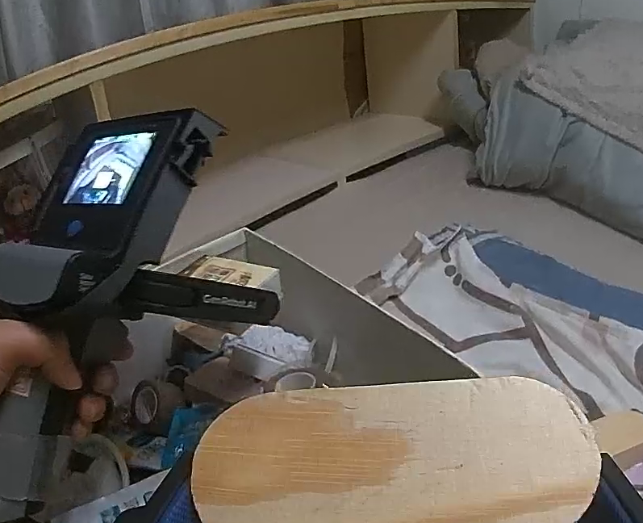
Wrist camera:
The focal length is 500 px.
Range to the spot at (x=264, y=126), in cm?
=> 98.4 cm.
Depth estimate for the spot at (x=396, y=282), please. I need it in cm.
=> 53.2 cm.
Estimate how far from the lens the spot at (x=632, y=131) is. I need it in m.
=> 0.629 m.
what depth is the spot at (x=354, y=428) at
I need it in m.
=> 0.096 m.
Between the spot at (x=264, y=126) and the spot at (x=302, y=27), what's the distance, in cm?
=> 22.6 cm.
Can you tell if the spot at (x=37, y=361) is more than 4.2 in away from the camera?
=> Yes.
